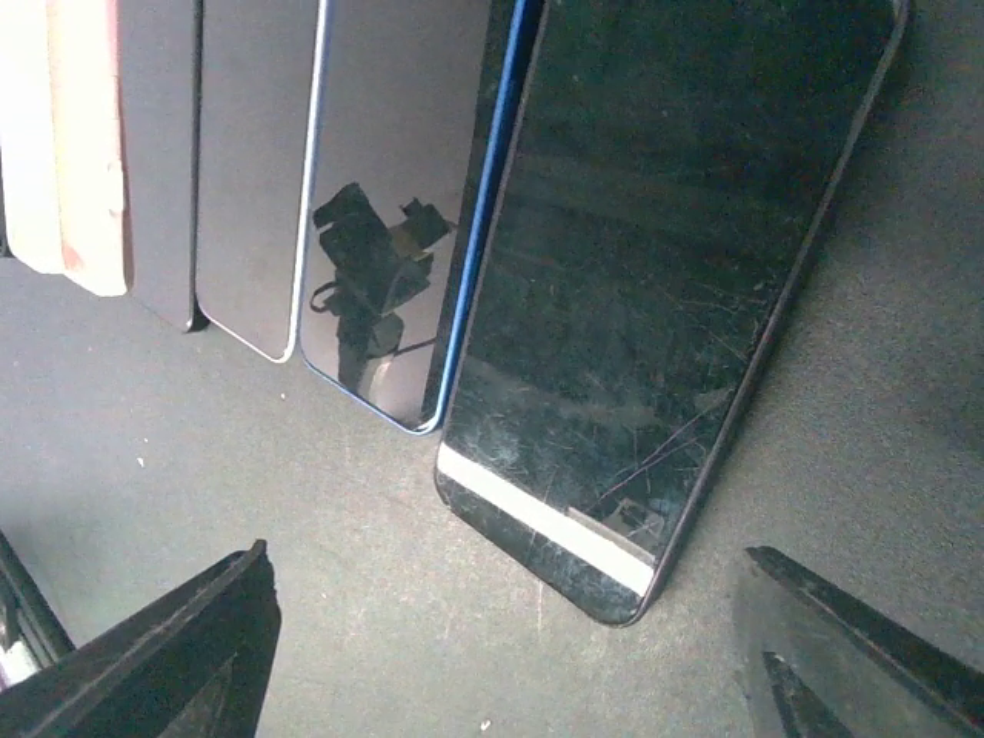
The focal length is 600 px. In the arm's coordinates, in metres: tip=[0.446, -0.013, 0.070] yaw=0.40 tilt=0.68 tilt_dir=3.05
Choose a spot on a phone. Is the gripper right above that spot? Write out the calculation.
Phone: at (688, 131)
Where the gripper would land: (642, 483)
Offset right in the image ≈ 0.009 m
Offset up in the image ≈ 0.075 m
Image right, in the arm's axes = (cos(yaw), sin(yaw)) = (cos(0.40), sin(0.40)) = (0.921, 0.389)
Image up, in the arm's axes = (-sin(yaw), cos(yaw)) = (-0.389, 0.921)
Move = offset right · image right + offset up · image up = 0.009 · (0.921, 0.389) + 0.075 · (-0.389, 0.921) = (-0.021, 0.073) m
Target = tip + move = (0.446, -0.013) + (-0.021, 0.073) = (0.425, 0.060) m
Distance to move = √((-0.021)² + 0.073²) = 0.076 m
Lined up (within 0.02 m)? 0.076 ≥ 0.02, so no
